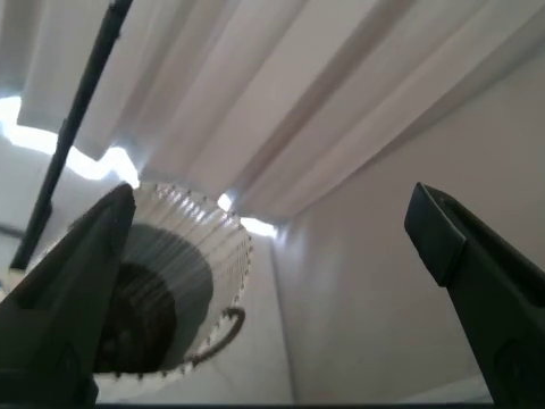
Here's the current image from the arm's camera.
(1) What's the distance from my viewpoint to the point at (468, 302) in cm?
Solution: 15.8 centimeters
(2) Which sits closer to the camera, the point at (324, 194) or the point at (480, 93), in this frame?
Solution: the point at (480, 93)
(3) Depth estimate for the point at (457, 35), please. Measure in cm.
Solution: 101.2 centimeters
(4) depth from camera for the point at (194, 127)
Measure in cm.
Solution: 114.7 centimeters
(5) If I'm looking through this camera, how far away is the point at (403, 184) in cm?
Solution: 126.3 centimeters
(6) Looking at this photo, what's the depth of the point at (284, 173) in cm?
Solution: 137.6 centimeters
